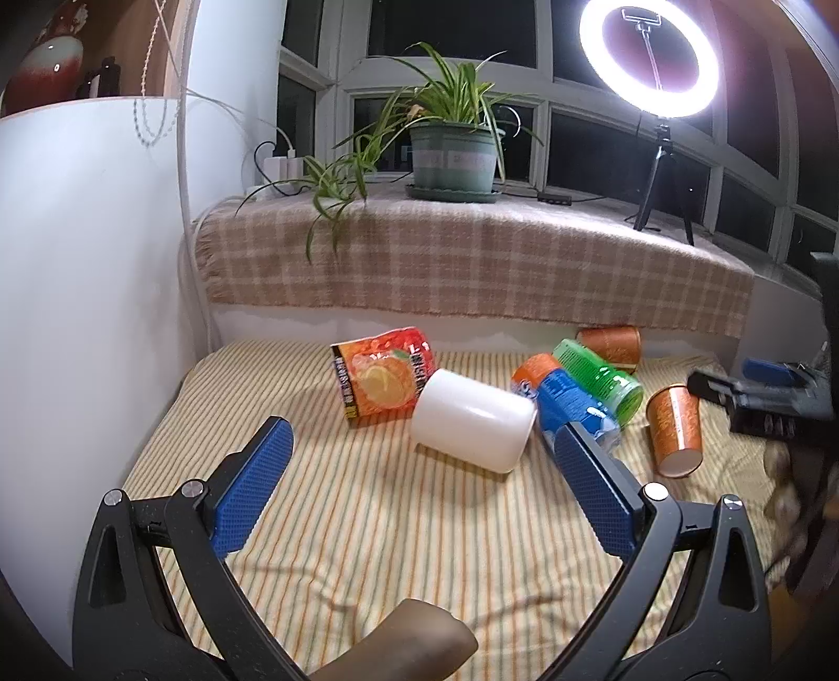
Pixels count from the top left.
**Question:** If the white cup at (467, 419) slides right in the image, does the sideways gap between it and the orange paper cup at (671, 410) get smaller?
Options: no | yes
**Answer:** yes

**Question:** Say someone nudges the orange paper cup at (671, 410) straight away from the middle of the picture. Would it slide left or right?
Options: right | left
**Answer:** right

